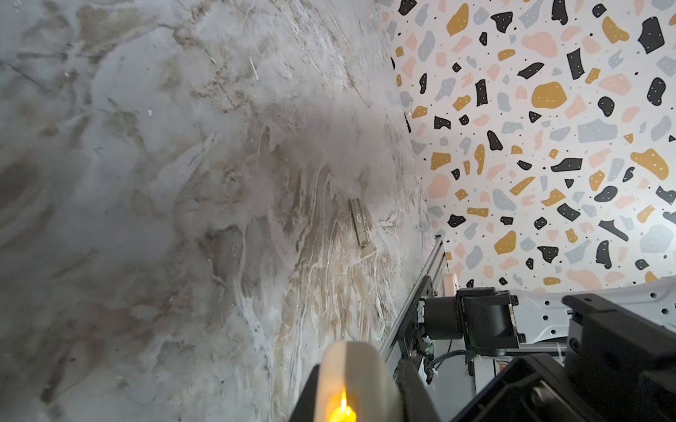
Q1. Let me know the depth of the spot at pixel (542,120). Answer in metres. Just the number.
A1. 0.627

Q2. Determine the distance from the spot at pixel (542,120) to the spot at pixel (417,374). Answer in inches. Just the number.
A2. 28.8

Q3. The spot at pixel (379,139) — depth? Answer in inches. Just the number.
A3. 19.8

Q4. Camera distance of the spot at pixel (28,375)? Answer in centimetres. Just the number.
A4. 12.2

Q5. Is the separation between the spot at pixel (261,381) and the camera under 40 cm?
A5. yep

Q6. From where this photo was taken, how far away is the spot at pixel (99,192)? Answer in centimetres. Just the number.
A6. 15.2

